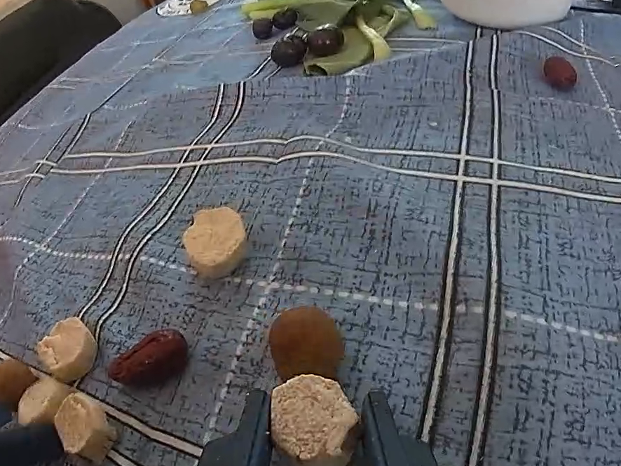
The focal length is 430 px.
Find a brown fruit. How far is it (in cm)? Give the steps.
Location: (306, 338)
Opposite edges: (268, 344), (343, 343)
Apparent size = sqrt((343 - 268)^2 + (344 - 343)^2) = 75 px
True size: about 2.3 cm
Distance = focal length * true size / apparent size = 430 * 2.3 / 75 = 13.2 cm
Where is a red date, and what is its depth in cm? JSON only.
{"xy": [151, 356], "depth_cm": 14.1}
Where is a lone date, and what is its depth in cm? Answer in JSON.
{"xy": [558, 72], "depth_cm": 20.2}
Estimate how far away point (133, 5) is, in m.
1.328
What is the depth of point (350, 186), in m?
0.187
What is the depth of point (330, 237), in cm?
17.3
